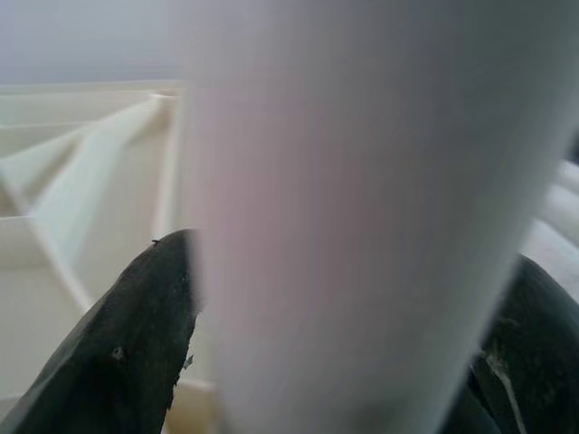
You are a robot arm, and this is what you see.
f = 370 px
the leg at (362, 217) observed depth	6 centimeters
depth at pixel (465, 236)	6 centimeters
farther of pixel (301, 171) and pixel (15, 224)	pixel (15, 224)
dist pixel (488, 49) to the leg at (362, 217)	4 centimeters
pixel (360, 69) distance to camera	7 centimeters
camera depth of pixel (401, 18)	6 centimeters
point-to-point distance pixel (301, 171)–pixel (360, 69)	2 centimeters
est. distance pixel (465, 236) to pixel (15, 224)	20 centimeters
